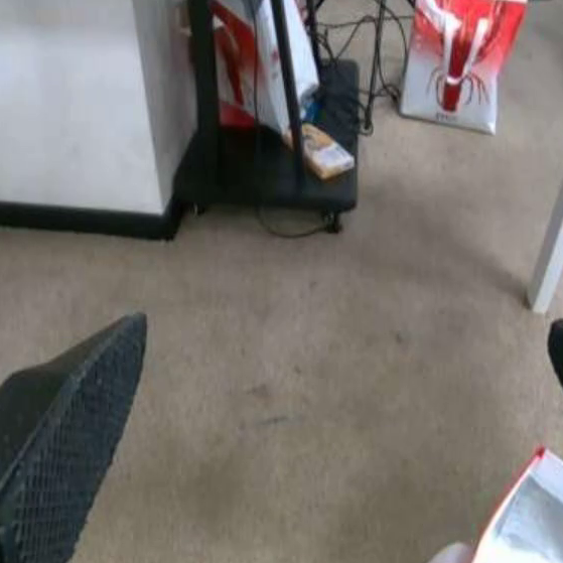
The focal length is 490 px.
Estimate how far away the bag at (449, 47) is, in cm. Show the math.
Physical span ~ 25.9 cm
Edge pixels: (411, 40), (505, 59)
Span in the image = sqrt((505 - 411)**2 + (59 - 40)**2) = 96 px
Depth = focal length * physical span / span in the image = 490 * 25.9 / 96 = 132.2 cm
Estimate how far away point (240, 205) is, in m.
1.150
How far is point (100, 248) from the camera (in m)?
1.038
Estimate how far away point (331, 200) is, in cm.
105.1
